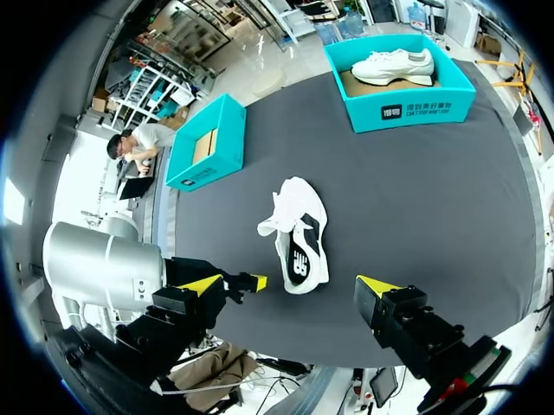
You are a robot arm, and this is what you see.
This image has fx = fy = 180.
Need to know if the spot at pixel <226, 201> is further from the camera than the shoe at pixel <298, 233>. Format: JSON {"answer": true}
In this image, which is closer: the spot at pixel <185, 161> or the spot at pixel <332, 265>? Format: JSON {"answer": "spot at pixel <332, 265>"}
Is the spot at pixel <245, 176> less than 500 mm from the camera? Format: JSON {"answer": false}
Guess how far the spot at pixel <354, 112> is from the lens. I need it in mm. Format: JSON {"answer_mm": 370}
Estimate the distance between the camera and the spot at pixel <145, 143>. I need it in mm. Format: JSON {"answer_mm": 1173}
